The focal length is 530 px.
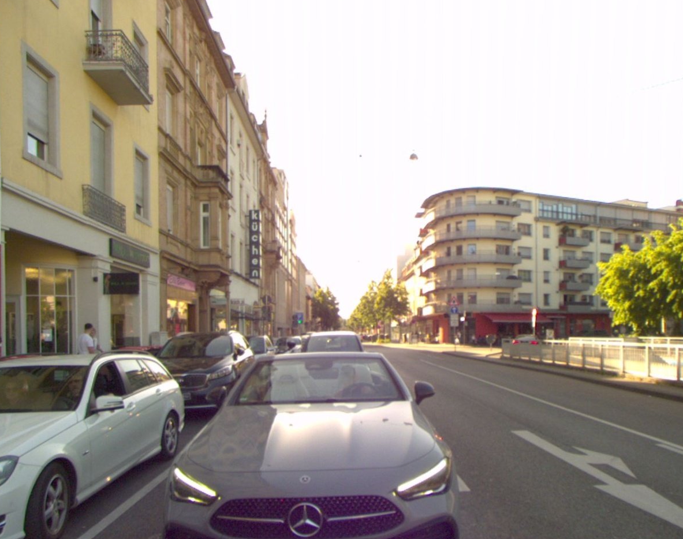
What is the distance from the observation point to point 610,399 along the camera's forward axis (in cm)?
1279

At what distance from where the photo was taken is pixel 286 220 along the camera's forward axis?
63.1 m

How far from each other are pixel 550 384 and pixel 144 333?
44.1 ft

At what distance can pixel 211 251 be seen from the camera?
24.1 metres

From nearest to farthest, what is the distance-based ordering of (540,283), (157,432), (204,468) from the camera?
(204,468) < (157,432) < (540,283)

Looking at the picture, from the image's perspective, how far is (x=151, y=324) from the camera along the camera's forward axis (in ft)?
59.9

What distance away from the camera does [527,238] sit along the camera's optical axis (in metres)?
64.1

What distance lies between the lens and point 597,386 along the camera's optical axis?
50.7 feet

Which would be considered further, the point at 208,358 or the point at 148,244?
the point at 148,244

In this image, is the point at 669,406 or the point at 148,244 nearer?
the point at 669,406

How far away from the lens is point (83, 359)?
38.5 ft

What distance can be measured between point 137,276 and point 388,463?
649 inches

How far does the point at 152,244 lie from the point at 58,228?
614cm

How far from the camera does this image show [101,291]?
14.8 m

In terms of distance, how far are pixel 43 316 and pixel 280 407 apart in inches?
519

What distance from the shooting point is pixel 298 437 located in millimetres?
3582

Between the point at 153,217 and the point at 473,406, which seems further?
the point at 153,217

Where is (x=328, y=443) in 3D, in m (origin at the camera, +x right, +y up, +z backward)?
(-0.09, -1.19, -3.45)

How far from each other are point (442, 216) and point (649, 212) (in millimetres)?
32149

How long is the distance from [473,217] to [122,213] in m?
51.3

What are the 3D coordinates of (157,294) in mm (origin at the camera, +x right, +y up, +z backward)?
(-6629, -958, -18987)

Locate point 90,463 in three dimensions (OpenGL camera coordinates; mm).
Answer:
(-2223, -1716, -4487)

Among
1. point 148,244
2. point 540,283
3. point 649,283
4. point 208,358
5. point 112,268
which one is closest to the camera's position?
point 208,358
